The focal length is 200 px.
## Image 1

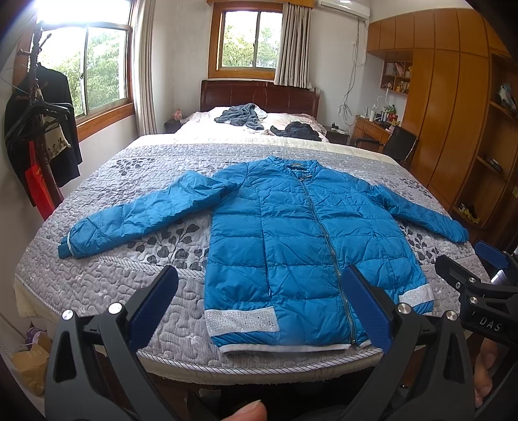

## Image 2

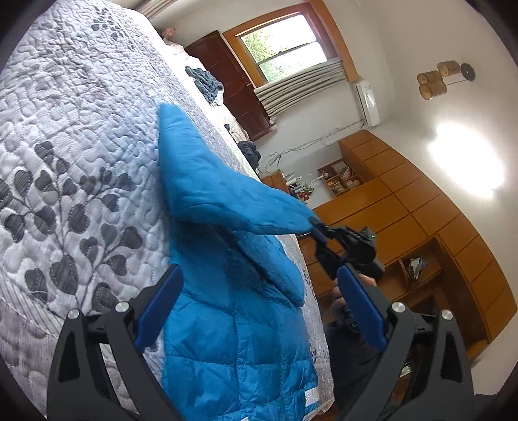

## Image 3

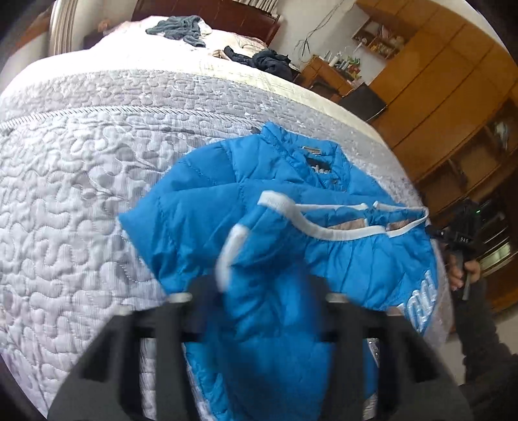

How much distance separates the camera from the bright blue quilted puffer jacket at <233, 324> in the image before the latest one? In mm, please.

214 millimeters

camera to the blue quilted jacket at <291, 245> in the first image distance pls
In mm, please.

351 millimeters

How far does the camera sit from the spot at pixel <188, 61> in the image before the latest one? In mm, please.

1743 millimeters

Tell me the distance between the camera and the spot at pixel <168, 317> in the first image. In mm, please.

249 millimeters

